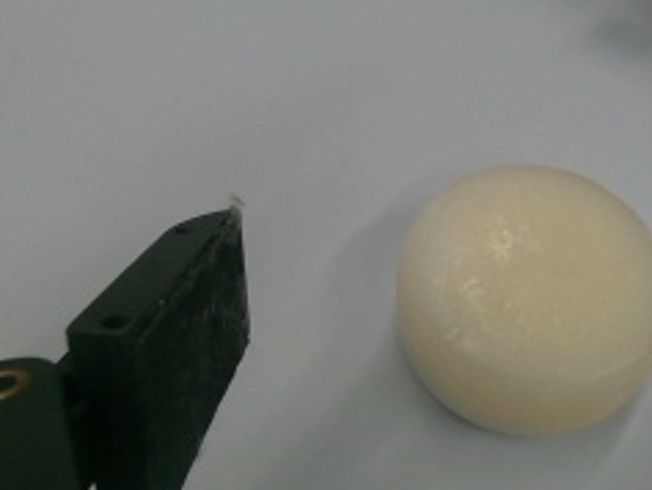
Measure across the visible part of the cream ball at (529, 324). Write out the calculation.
Real size: about 6.4 cm
Endpoints: (529, 166), (529, 433)
Apparent size = 433 - 166 = 267 px
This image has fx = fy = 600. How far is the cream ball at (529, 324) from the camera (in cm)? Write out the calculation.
Depth = focal length * real size / apparent size = 600 * 6.4 / 267 = 14.4 cm
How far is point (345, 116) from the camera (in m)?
0.210
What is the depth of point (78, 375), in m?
0.066
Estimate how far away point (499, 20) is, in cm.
24.3
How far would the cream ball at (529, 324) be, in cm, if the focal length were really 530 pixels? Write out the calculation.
Depth = focal length * real size / apparent size = 530 * 6.4 / 267 = 12.7 cm
